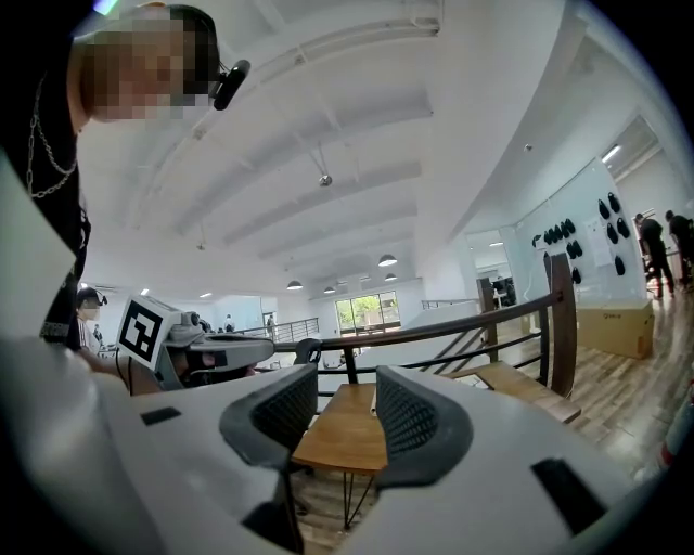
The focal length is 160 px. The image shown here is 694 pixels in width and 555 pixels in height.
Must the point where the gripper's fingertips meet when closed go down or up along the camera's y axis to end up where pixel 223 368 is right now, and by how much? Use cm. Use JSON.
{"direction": "down", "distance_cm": 4.6}

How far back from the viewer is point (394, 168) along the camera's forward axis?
279.2 centimetres

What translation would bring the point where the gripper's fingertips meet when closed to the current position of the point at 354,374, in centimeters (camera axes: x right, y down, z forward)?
(4.6, 56.1, 89.1)

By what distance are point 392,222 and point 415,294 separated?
2792 millimetres

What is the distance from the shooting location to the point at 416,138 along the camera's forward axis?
6.831 ft

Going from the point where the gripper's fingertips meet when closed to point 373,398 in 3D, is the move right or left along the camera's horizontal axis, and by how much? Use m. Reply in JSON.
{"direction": "right", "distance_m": 0.134}

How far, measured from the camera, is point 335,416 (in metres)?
0.598

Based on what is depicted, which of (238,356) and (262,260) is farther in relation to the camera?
(262,260)

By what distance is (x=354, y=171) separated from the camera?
2.775 metres

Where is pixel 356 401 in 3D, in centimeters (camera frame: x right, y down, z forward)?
(4.0, 59.5, 70.5)

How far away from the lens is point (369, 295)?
19.302ft

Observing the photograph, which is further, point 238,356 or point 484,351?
point 484,351

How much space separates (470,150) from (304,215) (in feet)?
11.574

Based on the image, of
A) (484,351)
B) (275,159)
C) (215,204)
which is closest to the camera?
(484,351)

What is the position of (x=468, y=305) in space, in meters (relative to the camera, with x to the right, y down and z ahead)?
(1.741, 0.338, 2.035)

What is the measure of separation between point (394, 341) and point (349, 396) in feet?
1.313

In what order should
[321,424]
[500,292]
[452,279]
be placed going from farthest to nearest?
[500,292] → [452,279] → [321,424]

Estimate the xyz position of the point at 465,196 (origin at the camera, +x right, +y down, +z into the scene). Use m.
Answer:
(1.441, -1.043, 1.620)

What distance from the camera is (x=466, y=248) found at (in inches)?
115.08

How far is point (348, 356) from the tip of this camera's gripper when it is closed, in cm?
101.5

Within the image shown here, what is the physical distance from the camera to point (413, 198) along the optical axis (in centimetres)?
377.3

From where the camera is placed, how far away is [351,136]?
6.292 feet

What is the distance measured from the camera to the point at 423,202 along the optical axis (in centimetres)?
336.0

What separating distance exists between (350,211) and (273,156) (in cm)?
229.8

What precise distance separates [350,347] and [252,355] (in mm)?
898

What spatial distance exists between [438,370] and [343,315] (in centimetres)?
423.6
